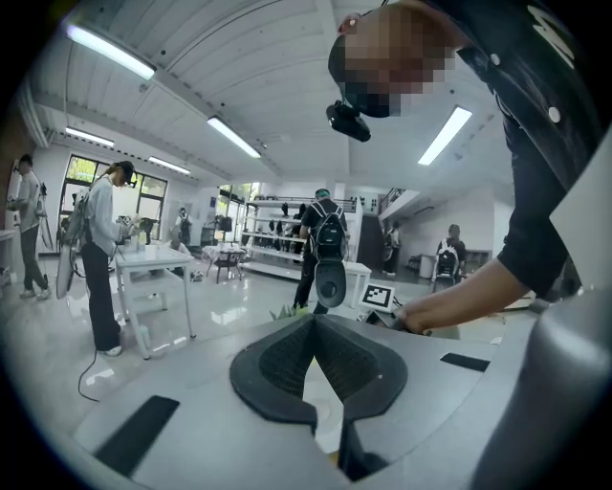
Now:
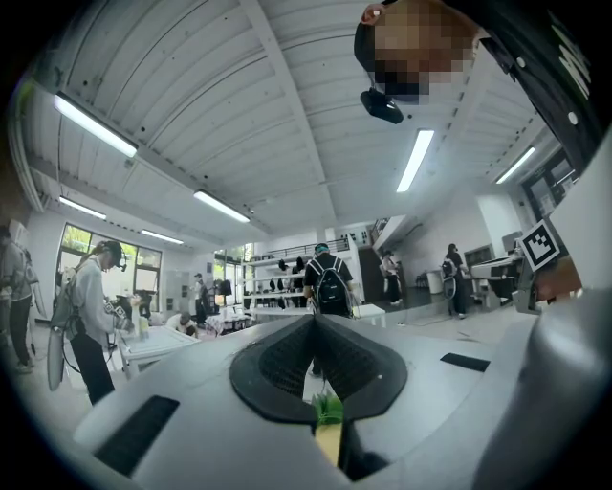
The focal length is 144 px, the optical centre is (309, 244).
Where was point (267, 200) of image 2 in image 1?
[282, 137]
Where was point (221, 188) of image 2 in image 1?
[236, 118]
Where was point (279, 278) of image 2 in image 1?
[280, 220]
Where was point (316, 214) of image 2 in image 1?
[330, 165]
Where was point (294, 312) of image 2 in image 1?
[288, 256]
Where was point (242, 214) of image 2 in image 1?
[253, 149]
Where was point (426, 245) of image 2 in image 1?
[430, 229]
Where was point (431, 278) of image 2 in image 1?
[424, 261]
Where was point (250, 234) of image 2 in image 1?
[258, 173]
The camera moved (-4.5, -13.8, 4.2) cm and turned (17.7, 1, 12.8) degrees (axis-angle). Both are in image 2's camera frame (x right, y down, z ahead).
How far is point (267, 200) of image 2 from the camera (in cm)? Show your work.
Same point in image 1: (282, 137)
Lens distortion: too large to triangulate
Estimated depth ≈ 240.0 cm
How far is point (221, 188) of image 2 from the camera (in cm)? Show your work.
Same point in image 1: (236, 118)
Lens distortion: too large to triangulate
Estimated depth ≈ 218.9 cm
